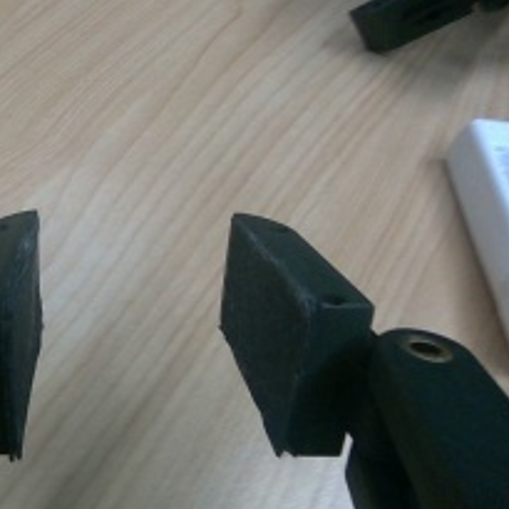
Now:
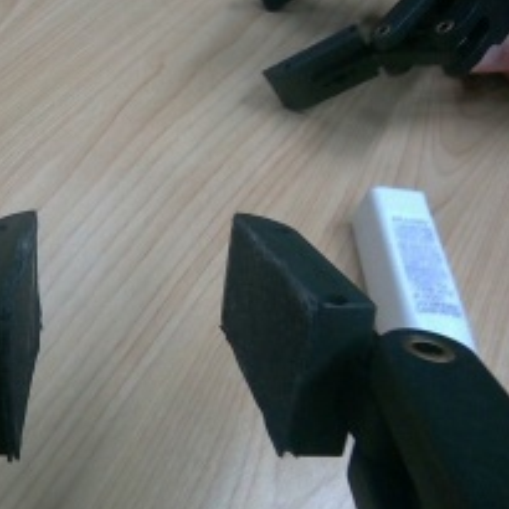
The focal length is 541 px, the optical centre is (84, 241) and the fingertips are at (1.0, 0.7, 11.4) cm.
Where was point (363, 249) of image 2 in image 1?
[460, 182]
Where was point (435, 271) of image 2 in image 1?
out of view
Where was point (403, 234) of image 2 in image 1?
[508, 163]
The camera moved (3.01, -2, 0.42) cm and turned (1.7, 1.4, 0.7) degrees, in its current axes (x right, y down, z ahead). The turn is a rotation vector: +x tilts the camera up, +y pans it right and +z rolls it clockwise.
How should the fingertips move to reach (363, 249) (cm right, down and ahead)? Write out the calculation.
Match in image 1: (460, 182)
Lens distortion: small
With the camera's turn undone = (460, 182) rotated by (-1.7, -1.4, -0.7) degrees = (439, 195)
Parallax in x = 439 - 363 = 76 px
Pixels from centre = 439 - 84 = 355 px
Depth = (focal length · move right - pixels from centre · move ahead) / parallax = (541 · 3.01 - 355 · 0.42) / 76 = (1628.41 - 149.1) / 76 = 1479.31 / 76 = 19.5 cm
Right of the camera = (x - centre x) · depth / focal length = (363 - 84) · 19.5 / 541 = 10.1 cm
Down from the camera = (y - centre y) · depth / focal length = (249 - 241) · 19.5 / 541 = 0.3 cm
From the fingertips = (right, down, depth) - fingertips = (10.1, 0.3, 19.5) - (1.0, 0.7, 11.4) = (9.1, -0.4, 8.1) cm
Between the fingers? no
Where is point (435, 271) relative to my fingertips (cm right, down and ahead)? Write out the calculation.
Match in image 1: out of view, so can't triangulate
Estimated depth ≈ 16.6 cm
Right of the camera = (x - centre x) · depth / focal length = (435 - 84) · 16.6 / 541 = 10.8 cm
Down from the camera = (y - centre y) · depth / focal length = (271 - 241) · 16.6 / 541 = 0.9 cm
From the fingertips = (right, down, depth) - fingertips = (10.8, 0.9, 16.6) - (1.0, 0.7, 11.4) = (9.8, 0.2, 5.2) cm
Between the fingers? no
